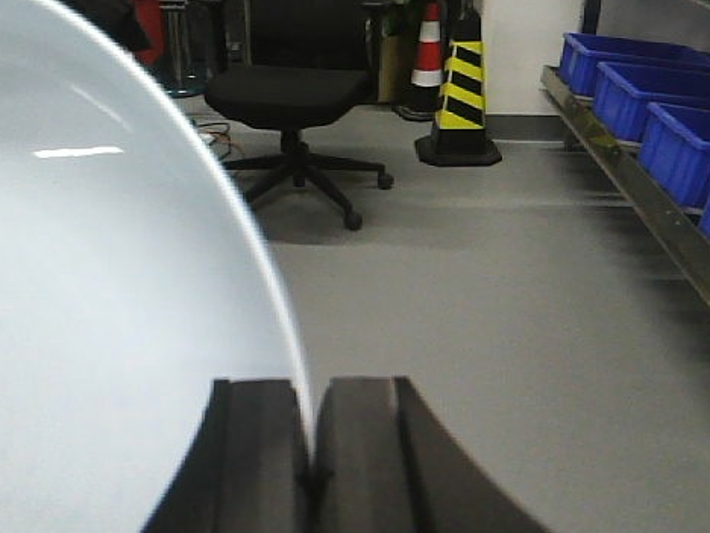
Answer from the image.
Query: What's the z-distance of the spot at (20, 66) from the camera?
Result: around 0.15 meters
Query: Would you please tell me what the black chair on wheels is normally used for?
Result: It is normally used for sitting on, such as when working at a desk.
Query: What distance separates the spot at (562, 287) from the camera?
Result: around 2.17 meters
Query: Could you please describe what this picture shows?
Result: A large, smooth, pale round object is held at a dark gripper in a room with a grey floor, an office chair, traffic cones and a rack of bins.
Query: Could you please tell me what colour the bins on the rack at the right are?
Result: Blue
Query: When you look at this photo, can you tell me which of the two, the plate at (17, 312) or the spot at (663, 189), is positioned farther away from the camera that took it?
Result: the spot at (663, 189)
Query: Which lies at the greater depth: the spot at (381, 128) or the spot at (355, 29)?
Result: the spot at (381, 128)
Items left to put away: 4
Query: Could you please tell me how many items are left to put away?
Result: There are 4 items left to put away.
